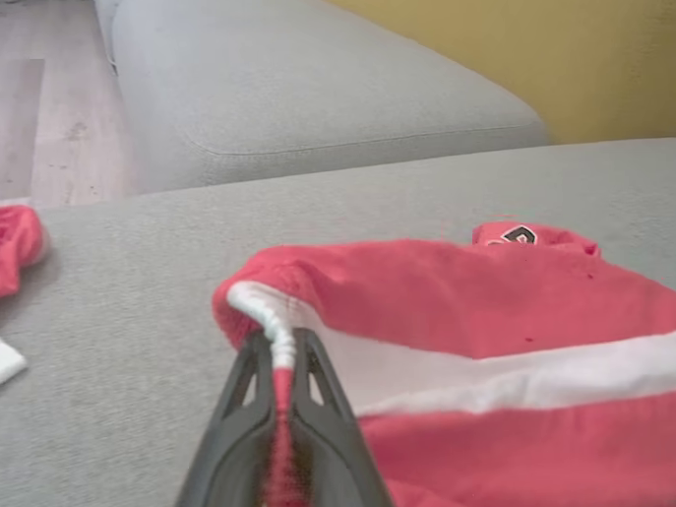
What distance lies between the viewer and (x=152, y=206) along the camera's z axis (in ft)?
1.25

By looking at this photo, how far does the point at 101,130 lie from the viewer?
55.91 inches

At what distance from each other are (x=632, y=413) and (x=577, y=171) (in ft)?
1.12

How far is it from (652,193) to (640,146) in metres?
0.16

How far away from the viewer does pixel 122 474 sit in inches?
7.42

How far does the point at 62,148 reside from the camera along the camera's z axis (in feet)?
4.30

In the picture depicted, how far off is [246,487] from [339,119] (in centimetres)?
61.1

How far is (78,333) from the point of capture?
25.0cm

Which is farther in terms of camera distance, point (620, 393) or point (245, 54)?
point (245, 54)

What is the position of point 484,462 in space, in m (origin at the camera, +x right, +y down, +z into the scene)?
(0.047, 0.066, 0.151)

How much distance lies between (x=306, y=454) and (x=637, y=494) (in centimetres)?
15.1

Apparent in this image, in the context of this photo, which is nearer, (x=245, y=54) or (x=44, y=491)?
(x=44, y=491)

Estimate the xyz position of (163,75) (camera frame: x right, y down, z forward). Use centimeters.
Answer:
(-28.1, -28.7, 78.0)

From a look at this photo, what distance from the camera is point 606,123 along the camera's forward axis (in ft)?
2.50

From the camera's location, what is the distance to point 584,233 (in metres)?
0.38

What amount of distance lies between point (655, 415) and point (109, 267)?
30.1 centimetres

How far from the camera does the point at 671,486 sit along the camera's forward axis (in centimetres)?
18.0

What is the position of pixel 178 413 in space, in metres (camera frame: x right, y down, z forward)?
(-0.075, 0.076, 0.215)

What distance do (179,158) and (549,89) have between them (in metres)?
0.59

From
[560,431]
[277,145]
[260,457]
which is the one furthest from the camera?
[277,145]

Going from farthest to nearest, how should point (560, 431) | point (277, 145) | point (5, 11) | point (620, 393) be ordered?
1. point (5, 11)
2. point (277, 145)
3. point (620, 393)
4. point (560, 431)

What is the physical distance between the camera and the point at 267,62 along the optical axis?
770 millimetres

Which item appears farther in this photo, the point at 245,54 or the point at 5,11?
the point at 5,11
